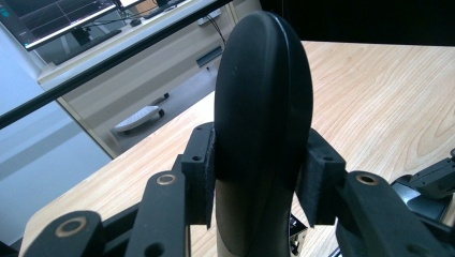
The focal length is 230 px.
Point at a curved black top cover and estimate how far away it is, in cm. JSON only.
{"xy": [264, 89], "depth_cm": 7.1}
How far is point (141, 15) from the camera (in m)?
1.665
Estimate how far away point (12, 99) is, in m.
1.067
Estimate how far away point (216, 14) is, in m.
1.488
